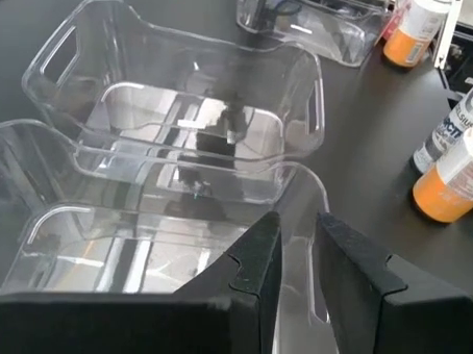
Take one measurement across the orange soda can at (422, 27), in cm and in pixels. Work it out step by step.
True size ≈ 6.3 cm
Edges: (402, 16), (435, 34)
Size in pixels = √((435 - 402)² + (34 - 16)²) = 38 px
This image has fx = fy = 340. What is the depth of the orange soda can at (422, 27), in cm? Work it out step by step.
Distance from the camera = focal length · true size / size in pixels = 340 · 6.3 / 38 = 56.4 cm
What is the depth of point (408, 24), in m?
0.56
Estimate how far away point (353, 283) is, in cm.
7.6
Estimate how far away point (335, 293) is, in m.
0.09
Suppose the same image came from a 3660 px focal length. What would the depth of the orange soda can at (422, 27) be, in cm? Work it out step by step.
Distance from the camera = focal length · true size / size in pixels = 3660 · 6.3 / 38 = 606.8 cm
